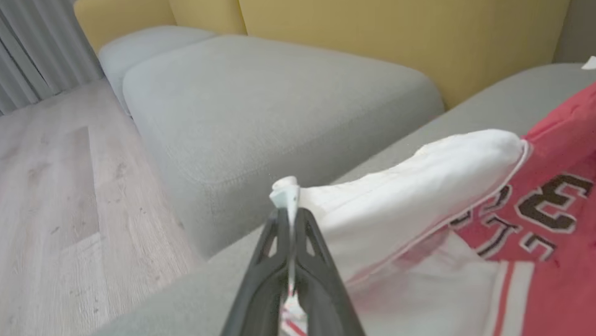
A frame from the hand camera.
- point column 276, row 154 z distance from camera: 19.4 inches
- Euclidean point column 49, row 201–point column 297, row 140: 47.1 inches
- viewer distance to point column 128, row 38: 75.0 inches
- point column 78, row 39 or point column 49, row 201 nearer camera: point column 49, row 201
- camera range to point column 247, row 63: 33.7 inches
